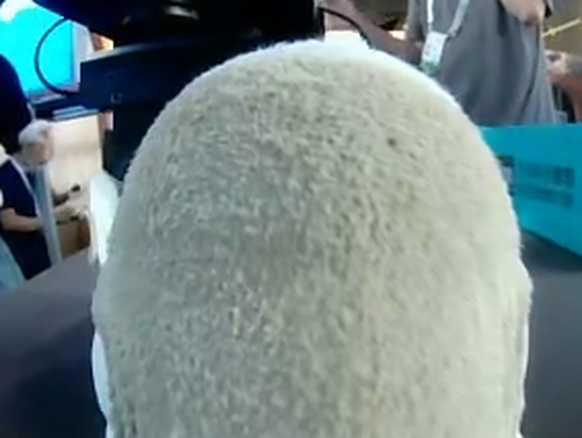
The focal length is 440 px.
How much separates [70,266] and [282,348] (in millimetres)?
565

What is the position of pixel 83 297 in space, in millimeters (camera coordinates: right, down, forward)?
(-205, 69, 385)

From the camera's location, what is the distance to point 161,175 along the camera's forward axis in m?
0.055

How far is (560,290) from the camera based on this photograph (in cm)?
29.4

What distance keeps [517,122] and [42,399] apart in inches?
46.55

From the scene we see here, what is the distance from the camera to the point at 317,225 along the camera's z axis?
0.162 feet

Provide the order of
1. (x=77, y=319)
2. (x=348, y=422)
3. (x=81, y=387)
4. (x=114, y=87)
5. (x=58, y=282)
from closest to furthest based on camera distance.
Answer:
(x=348, y=422) < (x=114, y=87) < (x=81, y=387) < (x=77, y=319) < (x=58, y=282)

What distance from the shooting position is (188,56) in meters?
0.138

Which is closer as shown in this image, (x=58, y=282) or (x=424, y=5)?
(x=58, y=282)

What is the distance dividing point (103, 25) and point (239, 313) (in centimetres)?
10.8

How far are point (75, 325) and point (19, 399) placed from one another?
0.117 meters

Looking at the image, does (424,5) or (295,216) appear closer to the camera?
(295,216)

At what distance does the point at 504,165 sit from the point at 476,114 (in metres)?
0.571

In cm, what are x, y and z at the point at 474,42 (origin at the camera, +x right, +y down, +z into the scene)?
(48.2, -50.4, 104.6)

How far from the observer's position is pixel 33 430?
0.169m

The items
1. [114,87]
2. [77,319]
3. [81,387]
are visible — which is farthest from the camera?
[77,319]

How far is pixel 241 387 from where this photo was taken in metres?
0.045

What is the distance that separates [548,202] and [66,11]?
0.503 meters

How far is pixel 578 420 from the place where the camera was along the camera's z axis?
0.142m

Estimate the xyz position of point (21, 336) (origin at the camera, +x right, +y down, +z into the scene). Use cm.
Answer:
(-22.2, 8.5, 29.5)

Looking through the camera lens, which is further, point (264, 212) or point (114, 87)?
point (114, 87)

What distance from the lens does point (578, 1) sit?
4622 millimetres

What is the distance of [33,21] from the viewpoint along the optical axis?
1.267 metres
